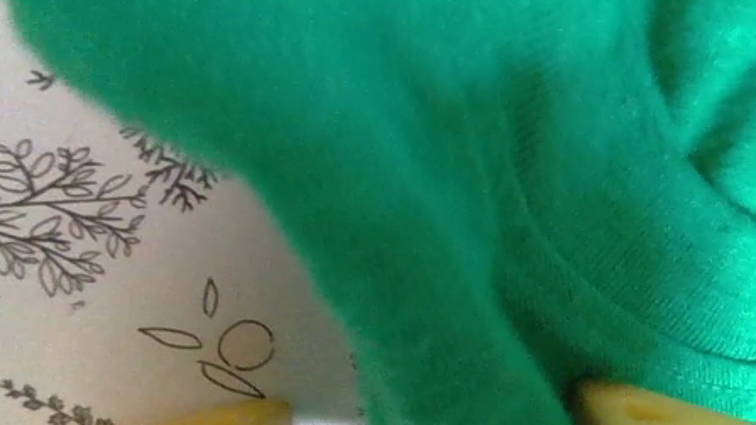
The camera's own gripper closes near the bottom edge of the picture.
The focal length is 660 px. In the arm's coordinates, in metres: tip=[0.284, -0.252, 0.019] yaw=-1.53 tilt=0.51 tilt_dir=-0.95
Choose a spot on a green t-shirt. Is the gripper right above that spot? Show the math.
Green t-shirt: at (567, 49)
Going straight down, the gripper lands at: (426, 410)
Offset right in the picture ≈ 0.019 m
Offset up in the picture ≈ 0.050 m
Picture right, in the arm's axes = (cos(yaw), sin(yaw)) = (cos(-1.53), sin(-1.53)) = (0.041, -0.999)
Picture up, in the arm's axes = (-sin(yaw), cos(yaw)) = (0.999, 0.041)
Move = offset right × picture right + offset up × picture up = 0.019 × (0.041, -0.999) + 0.050 × (0.999, 0.041) = (0.051, -0.017) m
New position = tip + move = (0.284, -0.252) + (0.051, -0.017) = (0.335, -0.269) m
Distance to move = √(0.051² + (-0.017)²) = 0.054 m
Lined up (within 0.02 m)? 0.054 ≥ 0.02, so no
